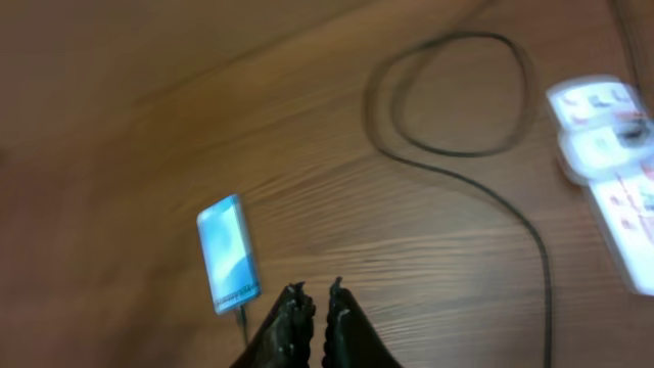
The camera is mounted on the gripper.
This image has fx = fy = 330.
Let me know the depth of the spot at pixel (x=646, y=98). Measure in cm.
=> about 33.1 cm
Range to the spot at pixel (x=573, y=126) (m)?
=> about 0.328 m
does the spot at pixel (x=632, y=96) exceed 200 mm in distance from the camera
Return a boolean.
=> true
